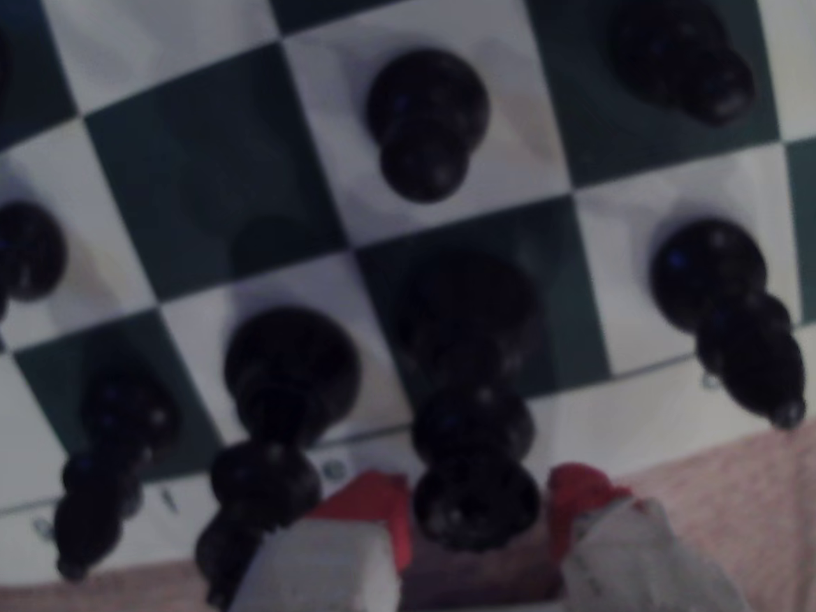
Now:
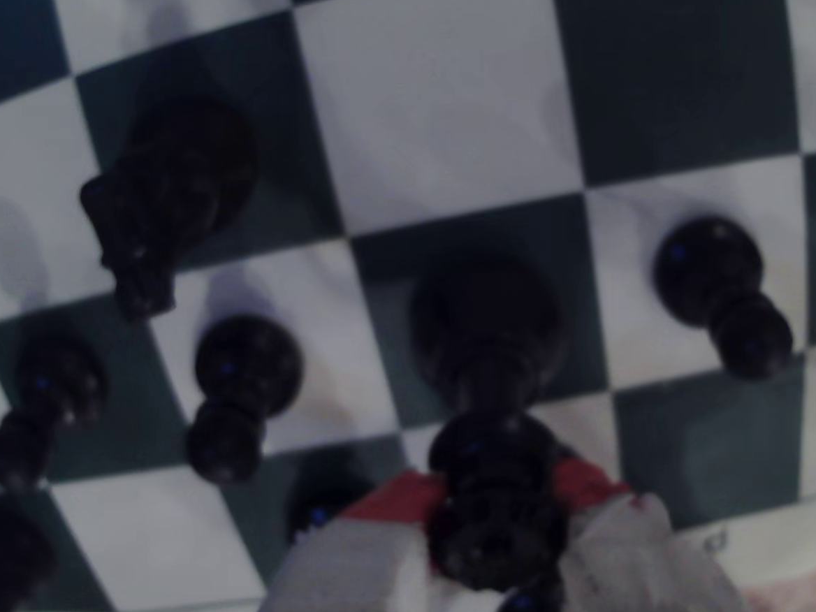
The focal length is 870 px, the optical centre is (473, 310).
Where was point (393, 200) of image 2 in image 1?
[113, 76]
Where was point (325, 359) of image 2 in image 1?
[82, 236]
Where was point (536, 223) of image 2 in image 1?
[241, 78]
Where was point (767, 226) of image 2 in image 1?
[490, 54]
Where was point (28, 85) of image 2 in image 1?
out of view
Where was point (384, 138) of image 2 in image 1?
[99, 21]
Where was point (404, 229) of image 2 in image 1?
[125, 102]
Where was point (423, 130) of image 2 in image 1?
[129, 8]
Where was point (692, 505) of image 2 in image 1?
hidden
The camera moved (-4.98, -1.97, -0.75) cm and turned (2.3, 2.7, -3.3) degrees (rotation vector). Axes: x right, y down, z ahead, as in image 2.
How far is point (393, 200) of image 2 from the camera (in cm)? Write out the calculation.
In image 1: (113, 76)
Lens distortion: too large to triangulate
Depth by eye ≈ 13.0 cm
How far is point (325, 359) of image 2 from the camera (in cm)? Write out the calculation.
In image 1: (82, 236)
Lens distortion: too large to triangulate
Depth by eye ≈ 14.2 cm
